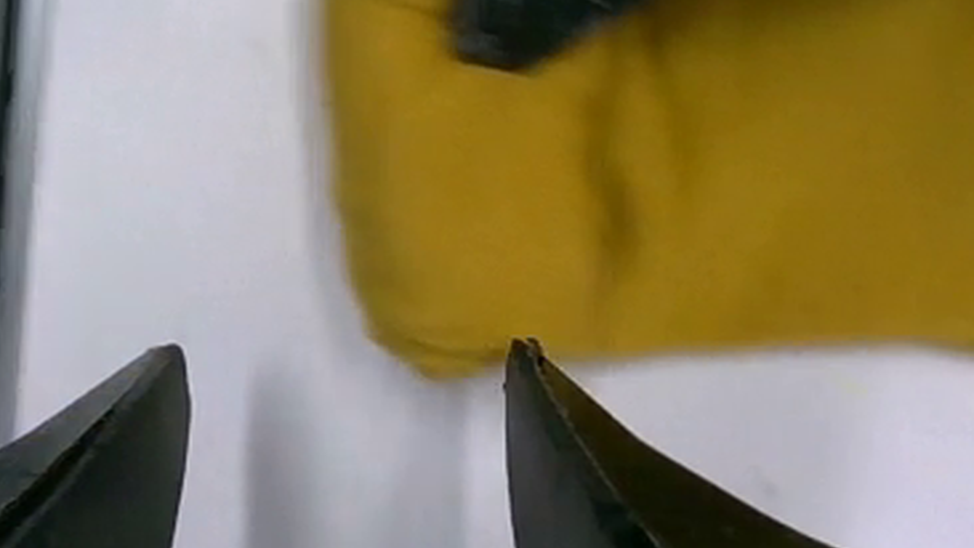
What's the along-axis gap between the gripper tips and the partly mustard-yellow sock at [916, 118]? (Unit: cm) I'd say 4.7 cm.
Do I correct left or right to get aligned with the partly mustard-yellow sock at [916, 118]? I'm going with right.
